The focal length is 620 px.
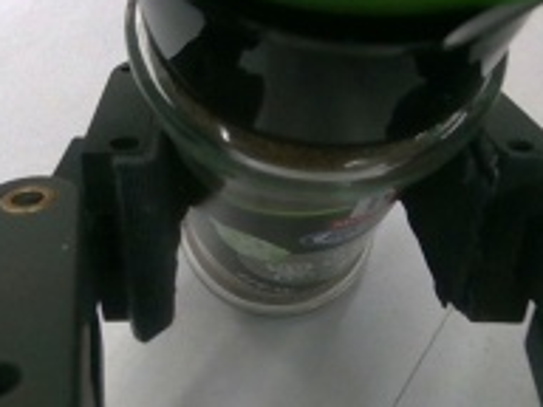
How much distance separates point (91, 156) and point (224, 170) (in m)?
0.01

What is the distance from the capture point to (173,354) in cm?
12.9

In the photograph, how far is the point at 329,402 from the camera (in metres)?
0.13

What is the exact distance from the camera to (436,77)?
4.6 centimetres

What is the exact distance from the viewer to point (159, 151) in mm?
65

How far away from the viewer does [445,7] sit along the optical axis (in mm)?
35

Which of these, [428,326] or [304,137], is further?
[428,326]

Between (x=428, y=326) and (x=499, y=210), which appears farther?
(x=428, y=326)

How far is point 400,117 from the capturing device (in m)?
0.05

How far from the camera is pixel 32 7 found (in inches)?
6.28

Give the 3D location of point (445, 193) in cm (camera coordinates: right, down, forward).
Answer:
(2.0, -0.1, 7.3)

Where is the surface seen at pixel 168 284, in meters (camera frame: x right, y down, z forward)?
(-0.012, 0.009, 0.071)

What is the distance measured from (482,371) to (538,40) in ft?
0.29

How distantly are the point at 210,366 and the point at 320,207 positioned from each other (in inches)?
2.95

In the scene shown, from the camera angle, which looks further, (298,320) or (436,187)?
(298,320)

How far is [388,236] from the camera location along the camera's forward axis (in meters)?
0.14

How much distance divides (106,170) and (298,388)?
80 mm

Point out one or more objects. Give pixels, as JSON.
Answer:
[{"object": "small glass spice jar", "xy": [284, 236]}]
